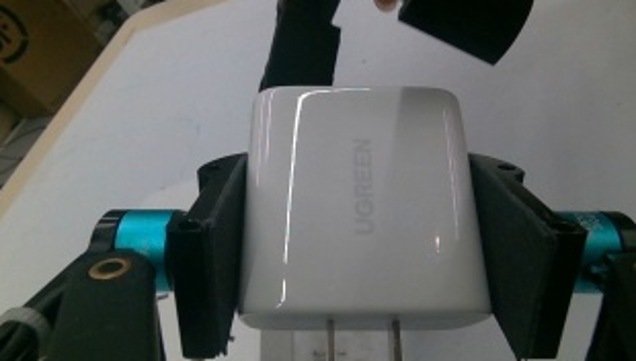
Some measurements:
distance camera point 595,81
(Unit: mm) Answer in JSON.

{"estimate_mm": 231}

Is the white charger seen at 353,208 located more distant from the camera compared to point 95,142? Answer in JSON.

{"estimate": false}

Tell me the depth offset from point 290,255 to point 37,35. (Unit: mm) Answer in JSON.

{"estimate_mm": 2210}

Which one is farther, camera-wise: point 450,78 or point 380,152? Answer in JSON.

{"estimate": "point 450,78"}

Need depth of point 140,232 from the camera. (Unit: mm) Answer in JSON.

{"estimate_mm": 71}

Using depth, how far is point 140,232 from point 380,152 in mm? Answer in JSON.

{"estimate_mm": 45}

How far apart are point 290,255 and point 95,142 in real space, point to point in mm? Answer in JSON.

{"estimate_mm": 401}

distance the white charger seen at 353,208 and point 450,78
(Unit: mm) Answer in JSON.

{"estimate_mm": 219}

